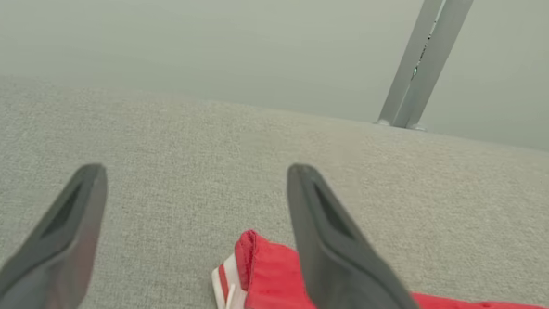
The spot at (x=70, y=120) is at a depth of 37.3 centimeters.
Looking through the camera, the spot at (x=241, y=214) is about 31.1 centimeters away.
Seen from the camera, the spot at (x=248, y=82) lies at a depth of 79.7 centimeters.
The estimated distance from the spot at (x=95, y=135) to the spot at (x=524, y=209) is 35.7 centimeters.
The camera depth at the spot at (x=175, y=50) is 75.0 centimeters.
From the lens, the spot at (x=95, y=135) is about 35.7 centimeters away.
Of the spot at (x=524, y=209) and the spot at (x=424, y=73), the lower depth value goes to the spot at (x=524, y=209).
